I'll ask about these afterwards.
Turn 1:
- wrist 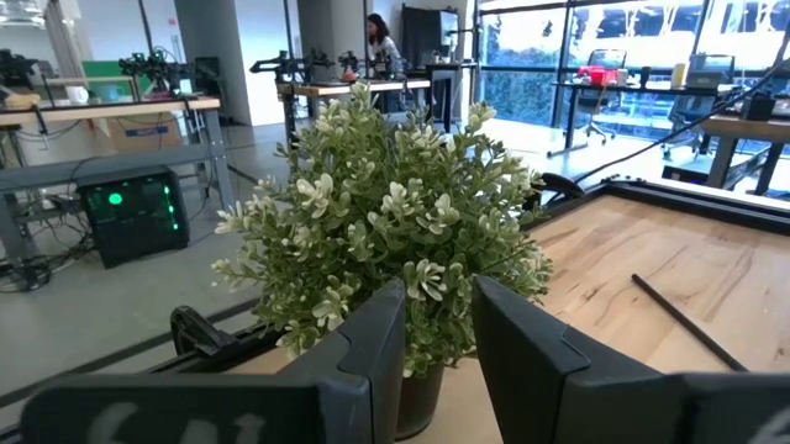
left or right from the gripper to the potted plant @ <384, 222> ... Left.
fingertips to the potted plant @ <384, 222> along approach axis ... 7.8 centimetres.
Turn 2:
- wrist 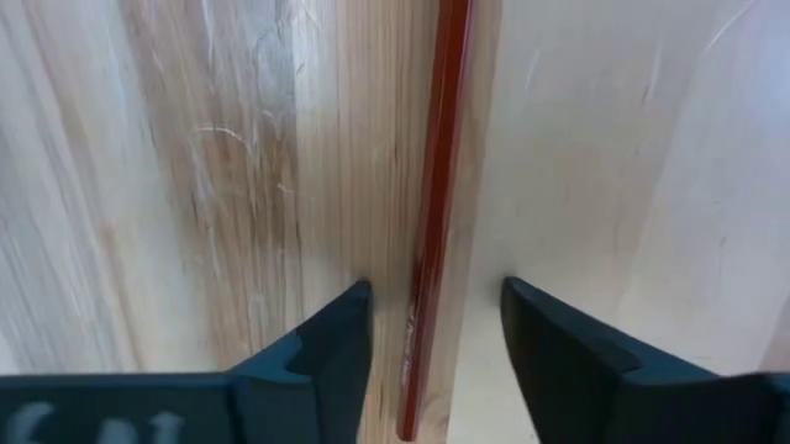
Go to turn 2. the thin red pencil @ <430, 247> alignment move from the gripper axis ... 0.2 centimetres left, 1.7 centimetres up.
